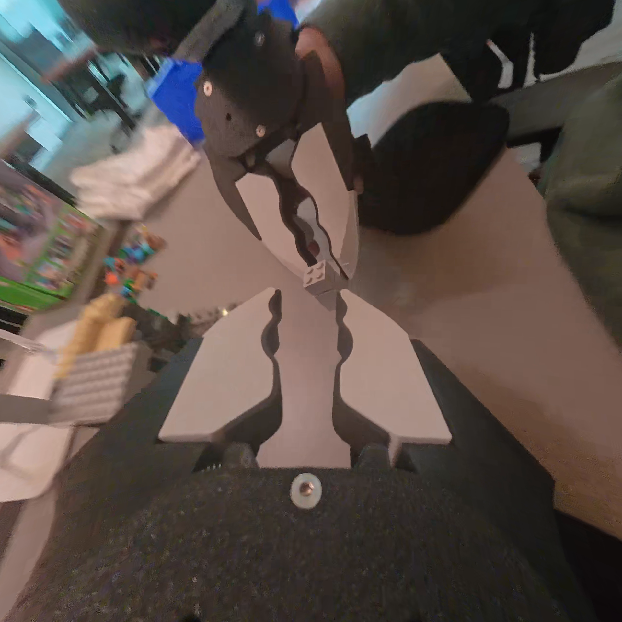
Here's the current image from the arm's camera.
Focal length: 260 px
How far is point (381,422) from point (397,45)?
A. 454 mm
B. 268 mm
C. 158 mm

B.

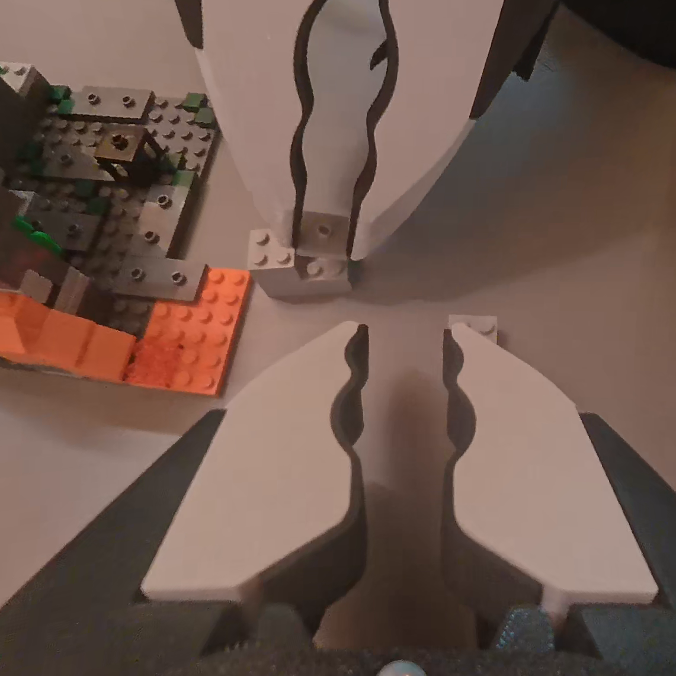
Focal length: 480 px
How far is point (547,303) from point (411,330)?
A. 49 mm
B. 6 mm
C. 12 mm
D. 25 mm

A.

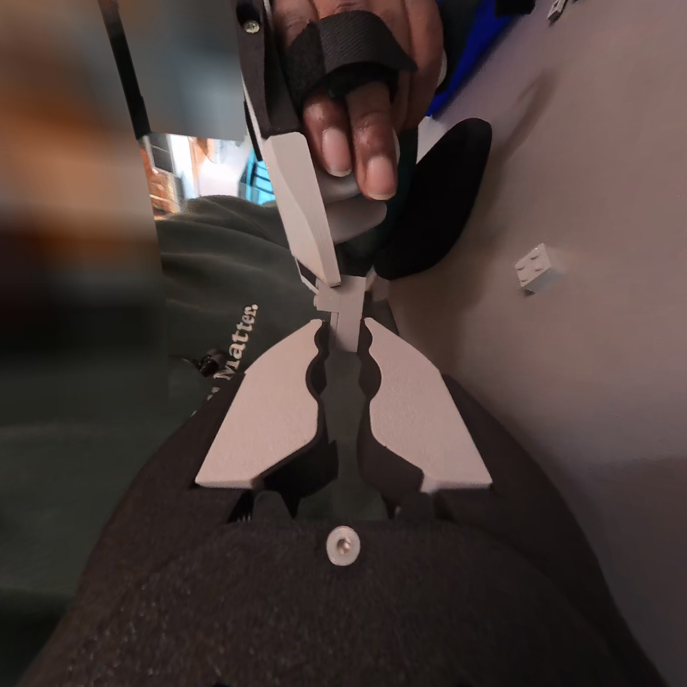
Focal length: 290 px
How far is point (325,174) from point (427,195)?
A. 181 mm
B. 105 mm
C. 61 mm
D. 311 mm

A.

